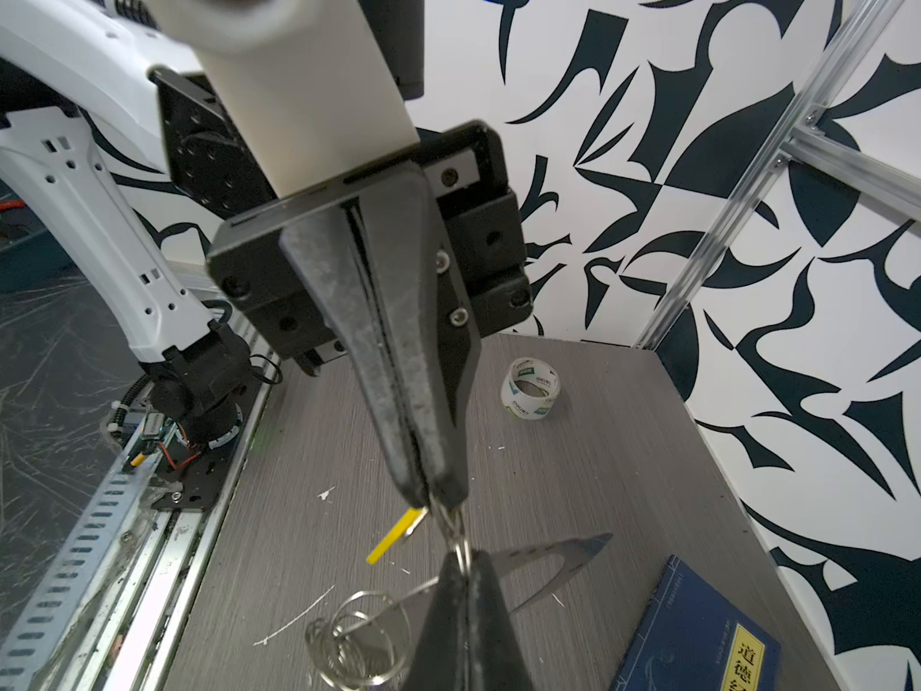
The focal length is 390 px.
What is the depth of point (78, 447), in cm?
43.9
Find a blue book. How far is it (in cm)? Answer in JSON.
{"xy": [701, 646], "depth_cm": 42.9}
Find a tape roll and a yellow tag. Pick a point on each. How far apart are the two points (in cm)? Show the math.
Tape roll: at (528, 370), depth ≈ 65.2 cm
Yellow tag: at (747, 649), depth ≈ 43.5 cm
Gap in the image plane ≈ 35.5 cm
Depth gap = 65.2 - 43.5 = 21.7 cm
Distance = √(gap in the image plane² + depth gap²) = √(35.5² + 21.7²) = 41.6 cm
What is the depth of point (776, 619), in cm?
48.3
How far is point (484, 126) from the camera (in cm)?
12.9
